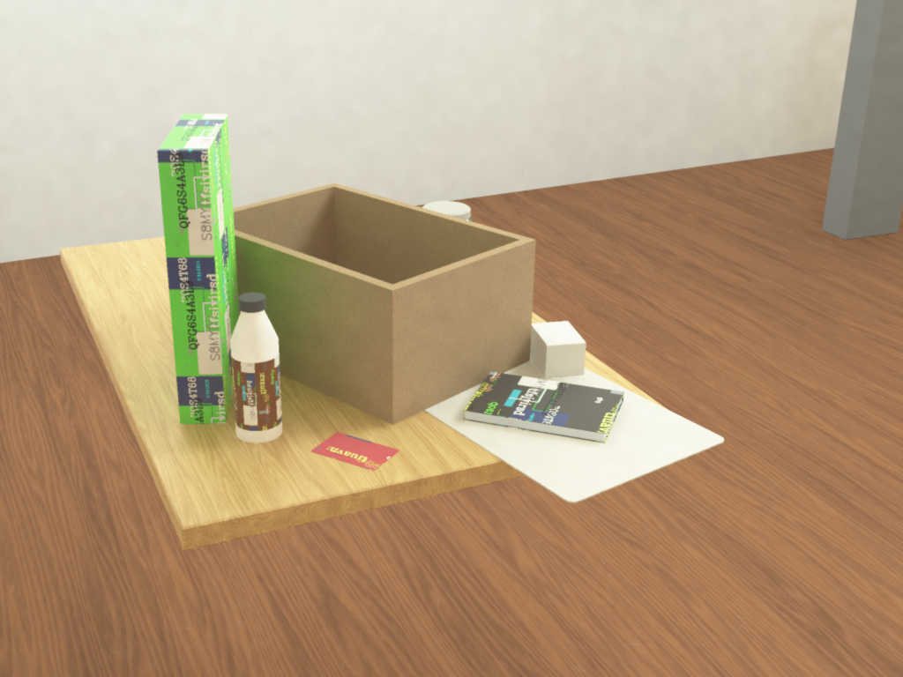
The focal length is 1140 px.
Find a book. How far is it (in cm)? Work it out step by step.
Position in the image: (545, 406)
Endpoints: (475, 394), (615, 417)
Span in the image = sqrt((615 - 475)^2 + (417 - 394)^2) = 142 px
True span: about 17.5 cm
Depth = focal length * true span / span in the image = 1140 * 17.5 / 142 = 140.5 cm
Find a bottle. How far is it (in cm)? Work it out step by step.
Position in the image: (256, 372)
Endpoints: (251, 292), (259, 442)
Span in the image = sqrt((259 - 251)^2 + (442 - 292)^2) = 150 px
True span: about 17.5 cm
Depth = focal length * true span / span in the image = 1140 * 17.5 / 150 = 133.0 cm
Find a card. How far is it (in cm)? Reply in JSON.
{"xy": [355, 450], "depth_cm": 129.0}
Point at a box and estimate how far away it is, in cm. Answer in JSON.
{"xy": [557, 349], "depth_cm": 146.3}
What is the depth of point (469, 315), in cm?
140.0
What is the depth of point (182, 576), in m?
2.309
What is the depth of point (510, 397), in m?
1.393
